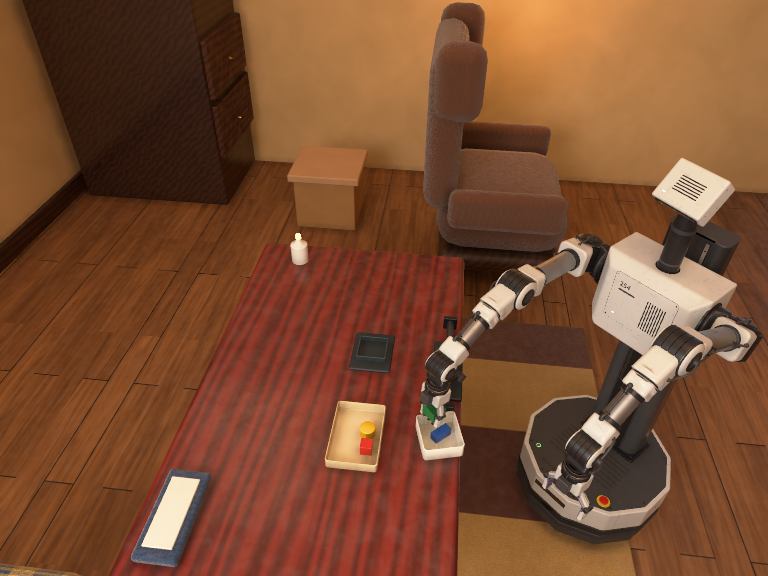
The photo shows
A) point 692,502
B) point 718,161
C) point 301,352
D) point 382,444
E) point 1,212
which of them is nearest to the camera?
point 382,444

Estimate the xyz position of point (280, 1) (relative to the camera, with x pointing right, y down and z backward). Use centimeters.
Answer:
(-69.8, -193.1, -399.2)

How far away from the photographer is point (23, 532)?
7.644ft

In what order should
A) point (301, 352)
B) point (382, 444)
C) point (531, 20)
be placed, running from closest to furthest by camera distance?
1. point (382, 444)
2. point (301, 352)
3. point (531, 20)

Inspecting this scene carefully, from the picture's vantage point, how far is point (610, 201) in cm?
433.8

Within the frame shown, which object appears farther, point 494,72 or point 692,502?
point 494,72

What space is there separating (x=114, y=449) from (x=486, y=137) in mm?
2674

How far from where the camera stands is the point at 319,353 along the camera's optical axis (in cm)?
204.7

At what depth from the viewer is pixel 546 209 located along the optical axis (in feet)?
9.719

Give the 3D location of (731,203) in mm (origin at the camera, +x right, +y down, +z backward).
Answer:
(2542, -618, -4332)

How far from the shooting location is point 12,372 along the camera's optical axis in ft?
9.786

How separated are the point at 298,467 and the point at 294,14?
3355 millimetres

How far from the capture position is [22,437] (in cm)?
267.8

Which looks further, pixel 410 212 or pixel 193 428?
pixel 410 212

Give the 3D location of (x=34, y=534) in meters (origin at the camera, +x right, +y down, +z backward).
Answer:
(-1.371, 0.967, -2.324)

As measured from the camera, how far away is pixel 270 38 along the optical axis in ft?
13.629

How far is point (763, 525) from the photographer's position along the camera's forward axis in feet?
7.814

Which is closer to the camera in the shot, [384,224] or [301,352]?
[301,352]

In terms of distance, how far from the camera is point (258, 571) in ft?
4.800

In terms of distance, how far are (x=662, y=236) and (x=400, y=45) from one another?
2.206 metres

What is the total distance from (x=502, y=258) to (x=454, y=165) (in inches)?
24.63

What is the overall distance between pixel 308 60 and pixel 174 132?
42.40 inches

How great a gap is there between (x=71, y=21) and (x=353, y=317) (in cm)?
278.9
